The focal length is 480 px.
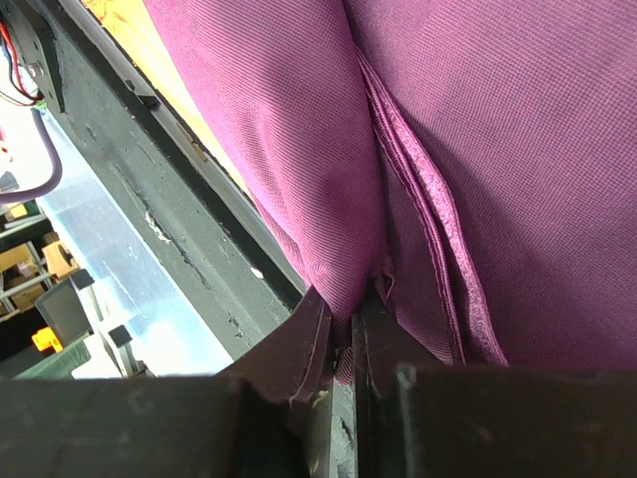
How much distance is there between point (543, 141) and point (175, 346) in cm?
43.6

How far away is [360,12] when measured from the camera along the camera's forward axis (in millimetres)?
107

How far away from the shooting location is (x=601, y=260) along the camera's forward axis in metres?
0.089

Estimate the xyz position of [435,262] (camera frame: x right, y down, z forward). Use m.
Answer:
(0.029, 0.006, 0.118)

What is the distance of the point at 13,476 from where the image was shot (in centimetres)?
3.2

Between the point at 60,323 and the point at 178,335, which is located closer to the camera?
the point at 178,335

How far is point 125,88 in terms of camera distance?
0.879 ft

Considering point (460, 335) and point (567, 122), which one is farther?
point (460, 335)

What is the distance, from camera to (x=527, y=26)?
8.0cm

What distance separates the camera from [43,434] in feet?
0.108

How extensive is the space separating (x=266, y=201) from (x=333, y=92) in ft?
0.115

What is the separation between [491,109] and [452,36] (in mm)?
16

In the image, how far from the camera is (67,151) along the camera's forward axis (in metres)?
0.425

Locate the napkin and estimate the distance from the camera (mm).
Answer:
(598, 134), 79 mm

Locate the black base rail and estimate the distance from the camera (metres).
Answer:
[155,179], 0.276 metres

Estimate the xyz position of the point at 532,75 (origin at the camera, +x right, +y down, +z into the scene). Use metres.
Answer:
(0.039, -0.029, 0.083)

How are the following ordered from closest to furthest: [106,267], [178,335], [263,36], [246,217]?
[263,36] → [246,217] → [178,335] → [106,267]

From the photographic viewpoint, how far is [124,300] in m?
0.586

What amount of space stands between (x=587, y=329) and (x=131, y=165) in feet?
0.902
